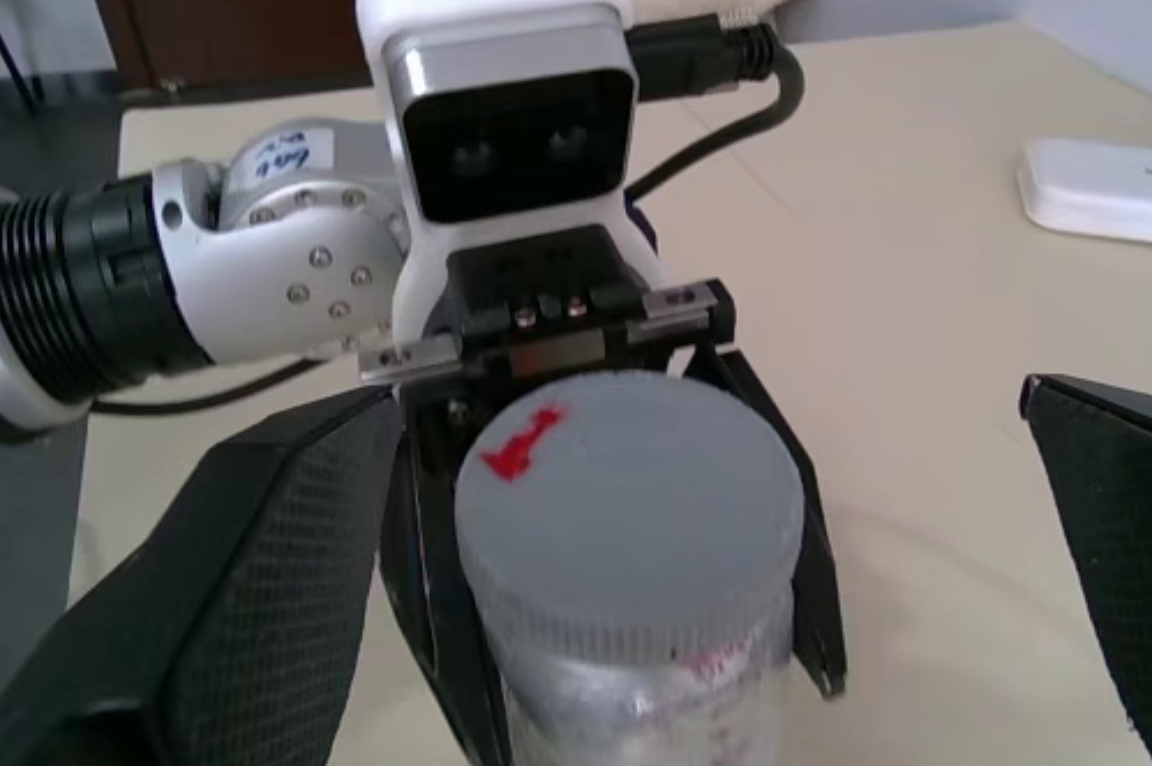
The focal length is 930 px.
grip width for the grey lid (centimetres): 4.6
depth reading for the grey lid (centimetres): 12.4
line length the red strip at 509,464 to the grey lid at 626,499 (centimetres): 1.8
